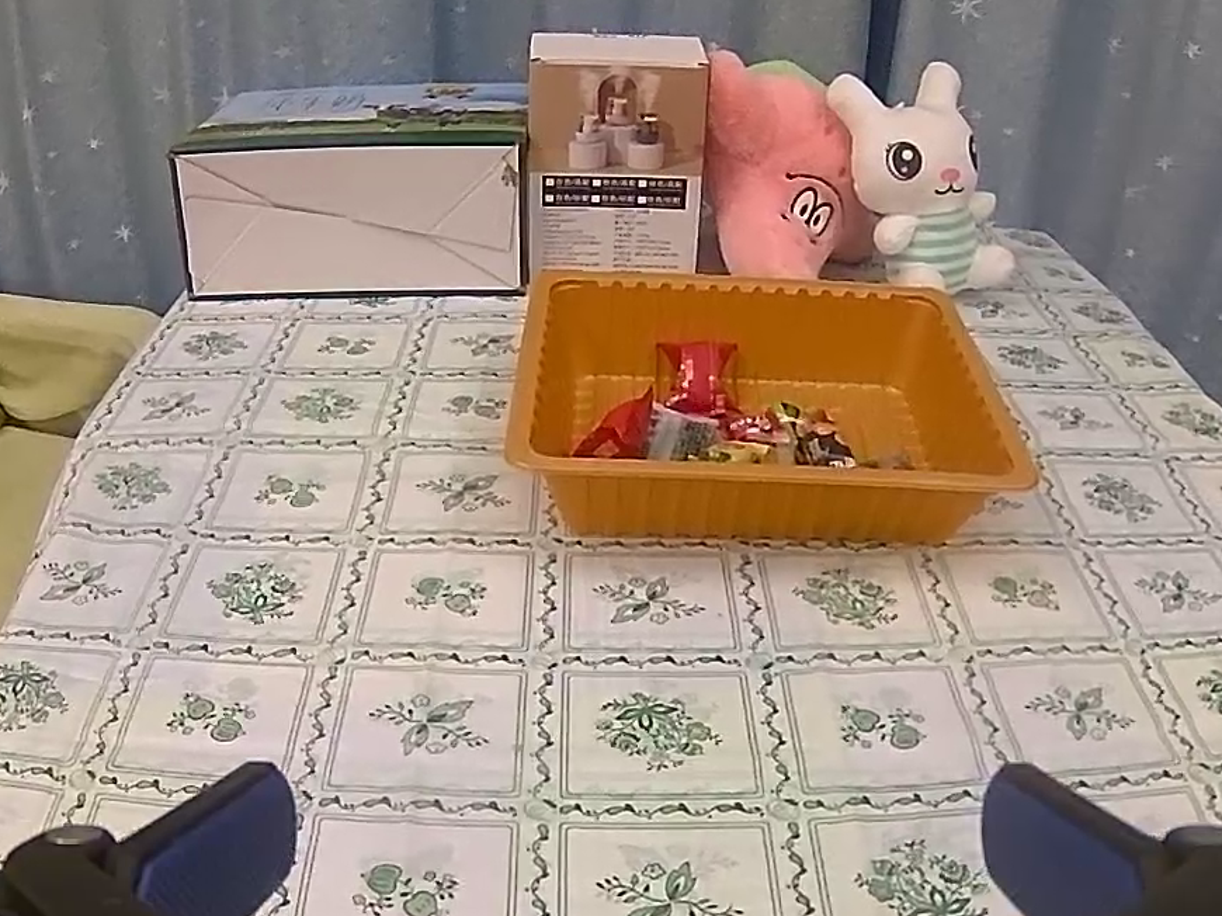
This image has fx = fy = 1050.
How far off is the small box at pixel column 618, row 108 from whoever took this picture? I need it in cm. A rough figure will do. 73 centimetres
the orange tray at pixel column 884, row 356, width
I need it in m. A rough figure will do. 0.27 metres
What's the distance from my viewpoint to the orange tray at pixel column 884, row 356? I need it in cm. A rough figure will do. 67 centimetres
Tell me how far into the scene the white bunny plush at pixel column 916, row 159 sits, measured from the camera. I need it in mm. 737 millimetres
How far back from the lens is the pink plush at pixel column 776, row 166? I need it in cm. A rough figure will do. 78 centimetres
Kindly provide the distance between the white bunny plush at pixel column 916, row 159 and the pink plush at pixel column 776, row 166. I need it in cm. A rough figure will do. 11 centimetres
